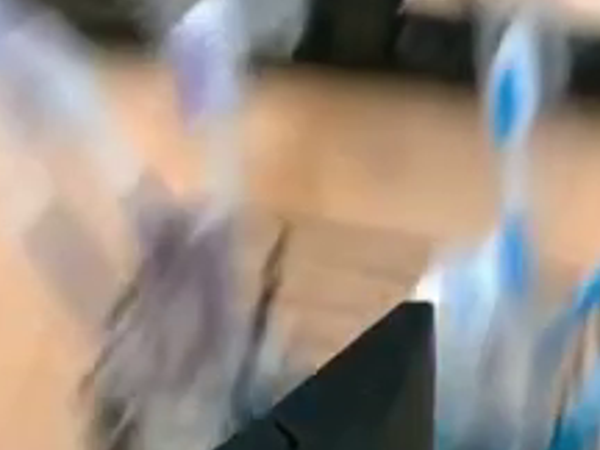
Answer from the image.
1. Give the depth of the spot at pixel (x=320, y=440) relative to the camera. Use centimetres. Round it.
7 cm
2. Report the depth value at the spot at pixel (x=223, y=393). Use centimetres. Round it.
29 cm
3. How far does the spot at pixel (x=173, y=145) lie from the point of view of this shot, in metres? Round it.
0.47 m
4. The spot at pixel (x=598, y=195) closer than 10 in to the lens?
no
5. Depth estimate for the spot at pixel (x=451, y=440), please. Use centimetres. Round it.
29 cm
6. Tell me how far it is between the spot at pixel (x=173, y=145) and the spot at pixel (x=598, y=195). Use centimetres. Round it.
23 cm
